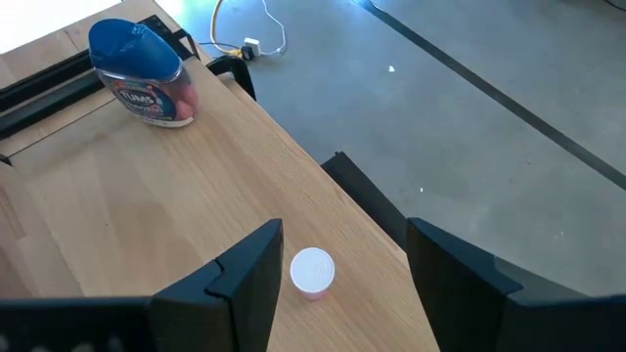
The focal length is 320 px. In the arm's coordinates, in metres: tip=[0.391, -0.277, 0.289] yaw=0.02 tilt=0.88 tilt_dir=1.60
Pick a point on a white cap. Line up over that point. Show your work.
White cap: pixel (313, 271)
Going straight down, the gripper lands at: (335, 299)
Error right in the image ≈ -0.014 m
Error up in the image ≈ 0.005 m
Image right, in the arm's axes = (cos(yaw), sin(yaw)) = (cos(0.02), sin(0.02)) = (1.000, 0.020)
Image up, in the arm's axes = (-sin(yaw), cos(yaw)) = (-0.020, 1.000)
Move = error right × image right + error up × image up = -0.014 × (1.000, 0.020) + 0.005 × (-0.020, 1.000) = (-0.014, 0.005) m
New position = tip + move = (0.391, -0.277) + (-0.014, 0.005) = (0.377, -0.272) m
Distance to move = √((-0.014)² + 0.005²) = 0.015 m
Lined up already (within 0.02 m)? 0.015 < 0.02, so yes
